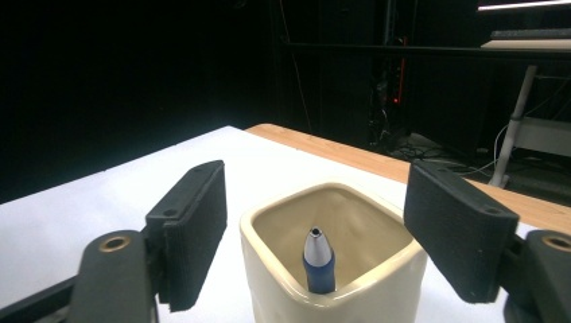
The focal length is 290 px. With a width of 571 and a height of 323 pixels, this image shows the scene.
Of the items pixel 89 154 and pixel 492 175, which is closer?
pixel 89 154

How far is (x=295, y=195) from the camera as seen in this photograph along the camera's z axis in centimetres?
18.6

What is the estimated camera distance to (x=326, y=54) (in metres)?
1.226

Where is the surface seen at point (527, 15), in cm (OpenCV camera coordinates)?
(105.2, -63.5, 126.7)

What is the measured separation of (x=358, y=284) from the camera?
0.396 feet

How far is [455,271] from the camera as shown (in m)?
0.075

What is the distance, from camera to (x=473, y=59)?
0.893 metres

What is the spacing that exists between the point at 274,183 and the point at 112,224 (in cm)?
20.4

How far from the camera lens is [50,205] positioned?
15.14 inches

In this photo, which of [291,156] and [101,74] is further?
[101,74]

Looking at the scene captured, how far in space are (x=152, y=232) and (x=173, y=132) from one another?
1266 mm

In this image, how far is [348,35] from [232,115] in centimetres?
66.7

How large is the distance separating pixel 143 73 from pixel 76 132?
312 mm

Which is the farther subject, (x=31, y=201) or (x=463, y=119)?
(x=463, y=119)

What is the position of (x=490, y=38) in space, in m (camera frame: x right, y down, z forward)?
(0.781, -0.468, 1.105)

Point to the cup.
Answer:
(337, 288)

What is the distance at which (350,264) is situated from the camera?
207 millimetres

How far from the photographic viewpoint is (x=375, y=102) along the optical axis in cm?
177.9
